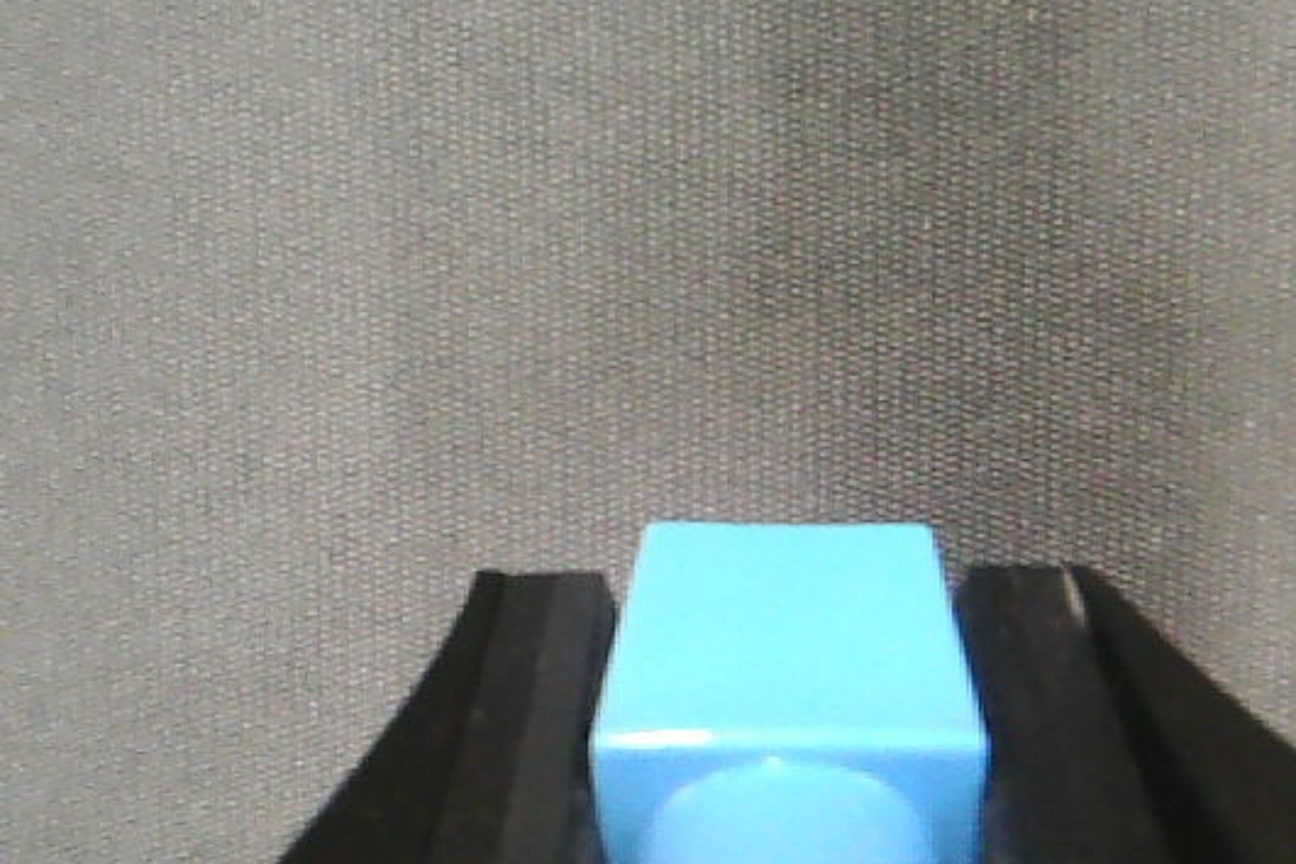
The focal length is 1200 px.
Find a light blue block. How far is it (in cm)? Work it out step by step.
Pixel: (789, 740)
Edge pixels: (591, 740), (984, 740)
Size in the image = 984 - 591 = 393 px
Actual size: about 2.7 cm
Depth = focal length * actual size / size in the image = 1200 * 2.7 / 393 = 8.2 cm
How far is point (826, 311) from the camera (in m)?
0.20
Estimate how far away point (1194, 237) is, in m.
0.20
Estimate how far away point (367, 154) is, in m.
0.20
